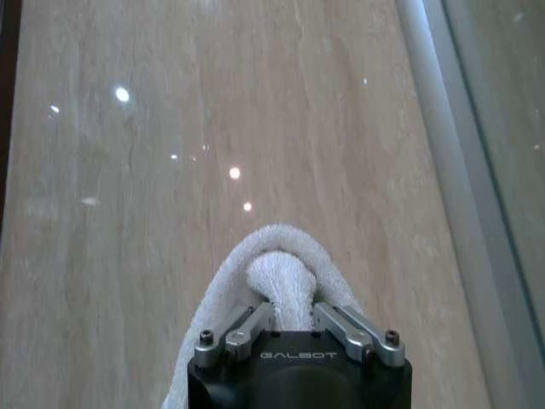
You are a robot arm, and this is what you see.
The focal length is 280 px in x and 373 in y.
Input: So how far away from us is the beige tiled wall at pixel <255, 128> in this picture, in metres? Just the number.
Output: 0.333
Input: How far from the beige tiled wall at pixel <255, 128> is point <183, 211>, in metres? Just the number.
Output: 0.111
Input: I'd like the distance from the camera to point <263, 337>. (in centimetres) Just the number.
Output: 14.3
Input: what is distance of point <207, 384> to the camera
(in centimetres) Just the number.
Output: 11.3
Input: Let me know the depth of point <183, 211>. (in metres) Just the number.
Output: 0.315
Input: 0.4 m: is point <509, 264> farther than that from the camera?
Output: No.
